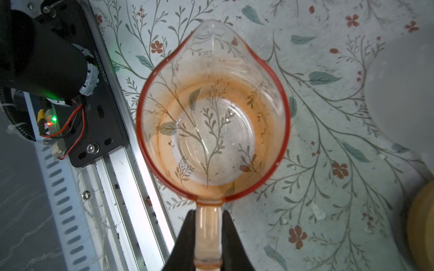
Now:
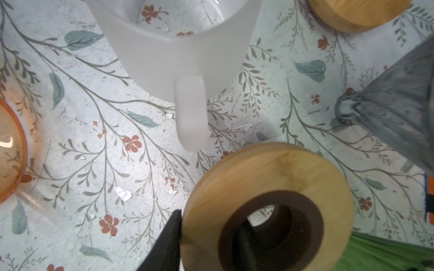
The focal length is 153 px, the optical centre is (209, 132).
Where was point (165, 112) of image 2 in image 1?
[379, 152]
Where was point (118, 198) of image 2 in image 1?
[312, 214]
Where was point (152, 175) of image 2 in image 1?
[351, 205]
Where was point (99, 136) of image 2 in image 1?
[312, 154]
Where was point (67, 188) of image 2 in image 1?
[273, 188]
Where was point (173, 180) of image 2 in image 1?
[371, 219]
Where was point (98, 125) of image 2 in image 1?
[315, 145]
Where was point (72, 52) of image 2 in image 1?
[312, 85]
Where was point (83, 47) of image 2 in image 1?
[321, 84]
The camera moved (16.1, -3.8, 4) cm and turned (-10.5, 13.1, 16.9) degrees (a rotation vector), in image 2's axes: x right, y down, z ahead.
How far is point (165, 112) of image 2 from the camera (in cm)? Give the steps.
Same point in image 1: (379, 152)
Lens distortion: small
Corrected for the turn = (379, 152) rotated by (10.5, -13.1, -16.9) degrees = (313, 86)
Disparity in x = 313 - 165 = 148 px
Pixels from centre = 313 - 209 = 104 px
Depth = (focal length * move right - pixels from centre * move ahead) / disparity = (153 * 16.1 - 104 * 4) / 148 = (2463.3 - 416) / 148 = 2047.3 / 148 = 13.8 cm
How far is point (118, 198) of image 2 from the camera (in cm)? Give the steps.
Same point in image 1: (312, 214)
Lens distortion: small, but non-square pixels can throw off triangulation
Estimated depth: about 13.9 cm
